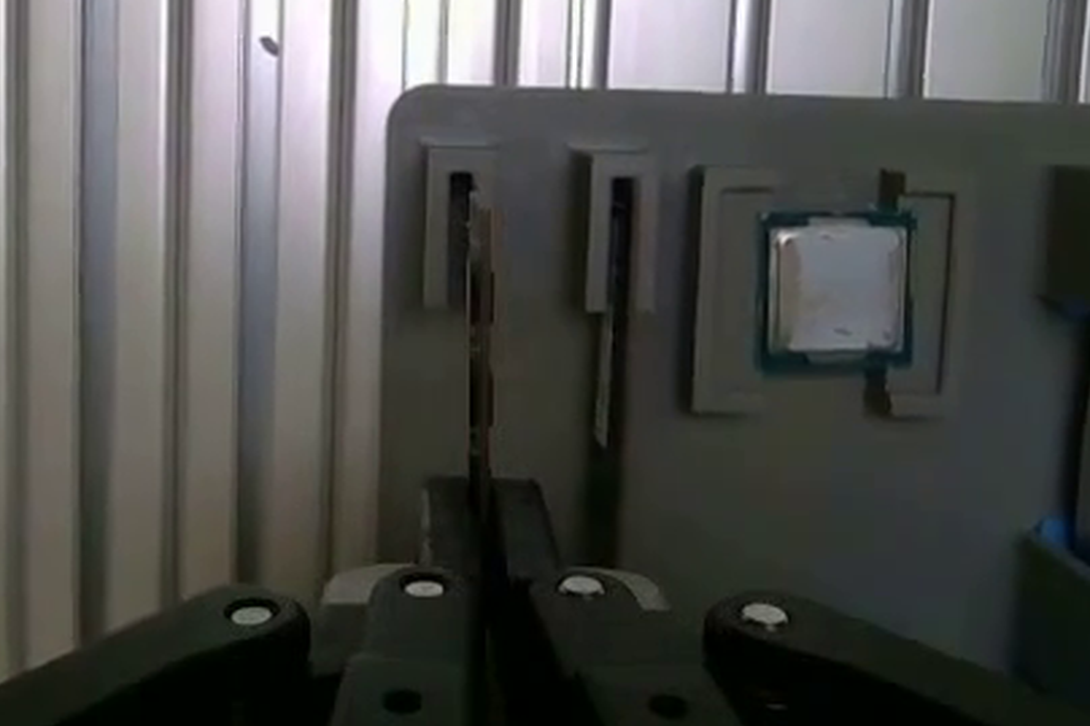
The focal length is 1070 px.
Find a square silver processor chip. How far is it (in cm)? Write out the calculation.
Pixel: (840, 268)
Edges: (836, 357), (840, 220)
Apparent span = sqrt((840 - 836)^2 + (357 - 220)^2) = 137 px
Real span ≈ 3.2 cm
Distance from the camera = focal length * real span / apparent span = 1070 * 3.2 / 137 = 25.0 cm
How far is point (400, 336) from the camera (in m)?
0.258
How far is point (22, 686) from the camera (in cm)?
9.4
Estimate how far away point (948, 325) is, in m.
0.247
